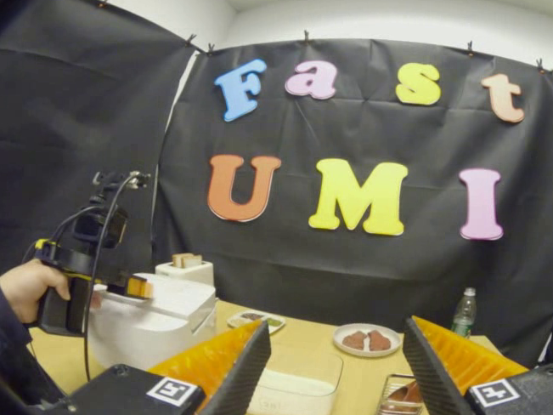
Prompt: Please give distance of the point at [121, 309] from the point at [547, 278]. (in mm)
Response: roughly 1299 millimetres

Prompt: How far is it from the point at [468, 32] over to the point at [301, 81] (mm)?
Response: roughly 979 millimetres

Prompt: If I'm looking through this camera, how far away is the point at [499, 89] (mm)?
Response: roughly 760 millimetres

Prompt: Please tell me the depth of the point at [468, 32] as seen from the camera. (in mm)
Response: roughly 877 millimetres

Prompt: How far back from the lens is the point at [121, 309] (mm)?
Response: roughly 378 millimetres

